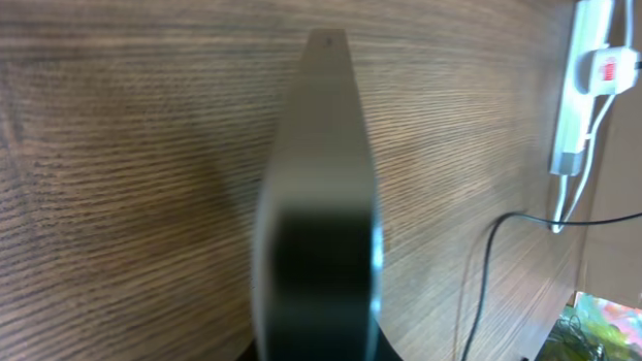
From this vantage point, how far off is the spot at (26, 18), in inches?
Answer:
I'd estimate 3.1 inches.
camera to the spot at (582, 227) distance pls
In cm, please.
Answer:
Its depth is about 69.4 centimeters.
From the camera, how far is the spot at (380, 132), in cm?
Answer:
Maybe 17.5 centimeters.
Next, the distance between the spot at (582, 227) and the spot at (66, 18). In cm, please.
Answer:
I get 87.9 centimeters.
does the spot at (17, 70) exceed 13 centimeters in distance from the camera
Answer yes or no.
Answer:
no
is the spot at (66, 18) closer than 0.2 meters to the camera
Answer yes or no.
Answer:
yes
